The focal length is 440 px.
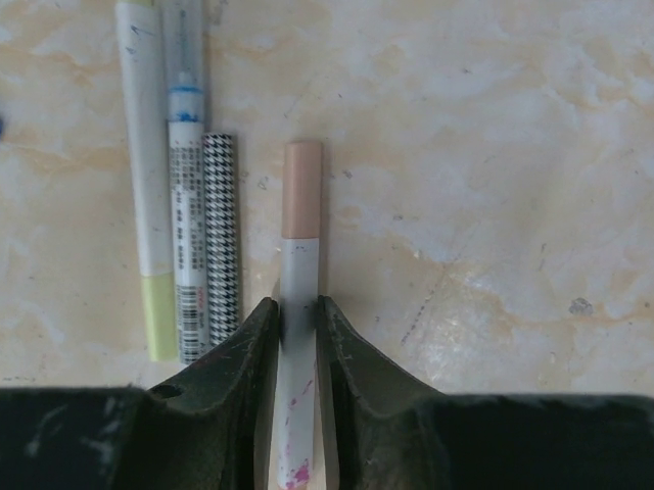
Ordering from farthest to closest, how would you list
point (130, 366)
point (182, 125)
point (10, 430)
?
point (130, 366), point (182, 125), point (10, 430)

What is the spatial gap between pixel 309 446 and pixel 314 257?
6.9 centimetres

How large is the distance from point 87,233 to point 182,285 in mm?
43

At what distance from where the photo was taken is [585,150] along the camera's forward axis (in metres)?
0.143

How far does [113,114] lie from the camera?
0.150 metres

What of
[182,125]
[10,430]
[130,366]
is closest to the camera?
[10,430]

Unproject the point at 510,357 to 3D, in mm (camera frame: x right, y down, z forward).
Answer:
(62, 38, 152)

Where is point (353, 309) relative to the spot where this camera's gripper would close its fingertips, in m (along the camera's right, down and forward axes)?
(0.019, 0.001, 0.004)

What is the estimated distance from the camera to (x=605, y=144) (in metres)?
0.142

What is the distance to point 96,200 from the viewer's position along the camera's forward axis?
0.153m

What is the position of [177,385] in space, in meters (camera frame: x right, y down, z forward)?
(-0.026, 0.025, 0.076)

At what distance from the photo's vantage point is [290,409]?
152 mm

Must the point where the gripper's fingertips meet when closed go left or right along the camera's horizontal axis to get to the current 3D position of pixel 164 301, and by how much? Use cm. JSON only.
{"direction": "left", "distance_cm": 4.5}

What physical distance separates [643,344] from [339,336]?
0.362ft

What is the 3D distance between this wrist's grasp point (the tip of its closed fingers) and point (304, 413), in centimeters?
3.8

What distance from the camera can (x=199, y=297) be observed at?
0.479ft

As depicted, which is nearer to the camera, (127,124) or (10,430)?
(10,430)

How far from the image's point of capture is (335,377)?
8.5 cm

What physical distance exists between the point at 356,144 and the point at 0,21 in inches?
5.14

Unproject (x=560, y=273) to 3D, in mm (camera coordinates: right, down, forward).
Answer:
(77, 9, 148)

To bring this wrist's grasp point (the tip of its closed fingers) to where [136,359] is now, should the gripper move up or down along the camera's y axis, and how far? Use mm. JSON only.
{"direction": "down", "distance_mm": 21}

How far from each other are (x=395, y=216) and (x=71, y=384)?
13.6 centimetres

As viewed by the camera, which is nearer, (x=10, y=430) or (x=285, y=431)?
(x=10, y=430)

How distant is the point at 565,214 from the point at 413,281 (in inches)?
2.10

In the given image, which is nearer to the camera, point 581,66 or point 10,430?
point 10,430

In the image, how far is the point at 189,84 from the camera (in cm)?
14.0

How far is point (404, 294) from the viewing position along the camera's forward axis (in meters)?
0.151
